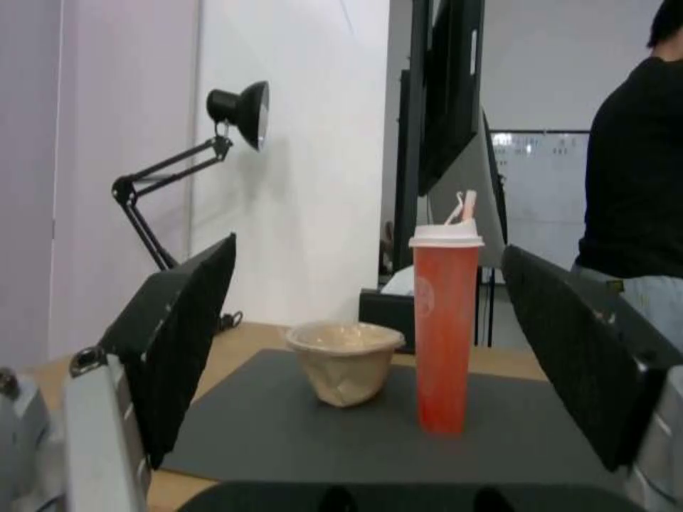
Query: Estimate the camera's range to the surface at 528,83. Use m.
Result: Approximately 3.009 m.
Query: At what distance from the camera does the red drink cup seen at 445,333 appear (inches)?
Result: Approximately 16.1 in.
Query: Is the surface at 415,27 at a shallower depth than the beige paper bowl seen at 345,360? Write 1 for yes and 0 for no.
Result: 0
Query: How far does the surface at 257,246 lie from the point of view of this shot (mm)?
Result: Approximately 969 mm.
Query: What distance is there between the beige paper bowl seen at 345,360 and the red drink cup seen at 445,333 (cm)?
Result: Approximately 12.5 cm.
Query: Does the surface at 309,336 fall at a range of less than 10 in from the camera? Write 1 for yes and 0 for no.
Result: 0
